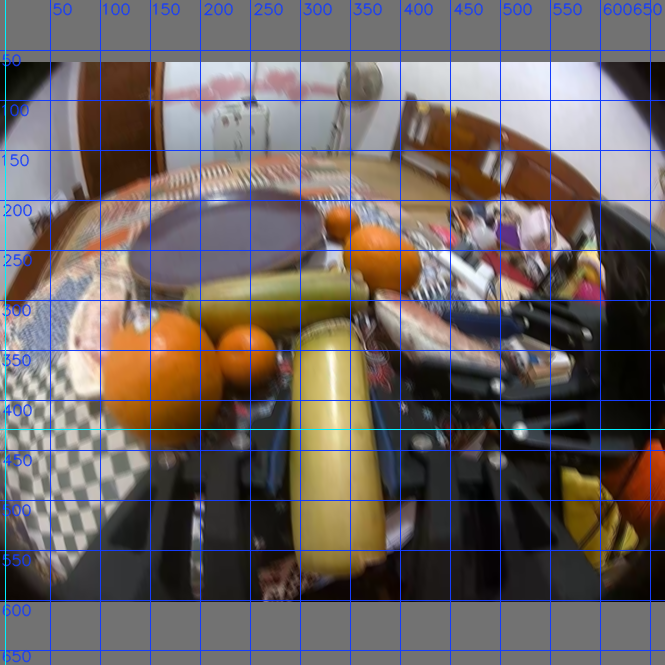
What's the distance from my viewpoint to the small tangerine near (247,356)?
Roughly 12.2 cm.
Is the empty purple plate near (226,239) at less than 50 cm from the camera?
Yes.
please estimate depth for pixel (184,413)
Roughly 8.8 cm.
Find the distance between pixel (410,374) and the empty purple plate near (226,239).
Roughly 20.0 cm.
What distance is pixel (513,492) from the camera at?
Roughly 5.0 cm.
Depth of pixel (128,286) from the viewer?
Roughly 18.0 cm.
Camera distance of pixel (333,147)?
Roughly 175.8 cm.
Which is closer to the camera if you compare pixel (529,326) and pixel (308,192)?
Pixel (529,326).
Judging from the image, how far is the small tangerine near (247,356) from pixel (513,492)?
Roughly 12.6 cm.
